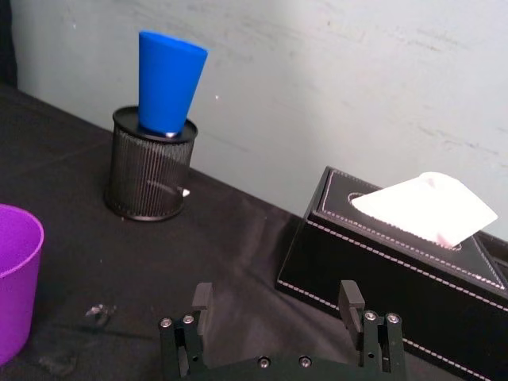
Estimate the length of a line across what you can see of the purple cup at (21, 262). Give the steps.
Actual span ≈ 8.5 cm
Edge pixels: (21, 209), (21, 348)
Apparent span = 348 - 209 = 139 px
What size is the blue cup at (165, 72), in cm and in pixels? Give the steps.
Actual span ≈ 9.3 cm
Edge pixels: (148, 129), (175, 39)
Apparent span = √((175 - 148)² + (129 - 39)²) = 94 px
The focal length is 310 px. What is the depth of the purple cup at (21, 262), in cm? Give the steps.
Depth = focal length × actual span / apparent span = 310 × 8.5 / 139 = 19.0 cm
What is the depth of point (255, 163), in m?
0.72
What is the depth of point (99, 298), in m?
0.24
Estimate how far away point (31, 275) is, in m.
0.16
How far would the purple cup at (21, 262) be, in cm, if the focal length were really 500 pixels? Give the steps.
Depth = focal length × actual span / apparent span = 500 × 8.5 / 139 = 30.6 cm
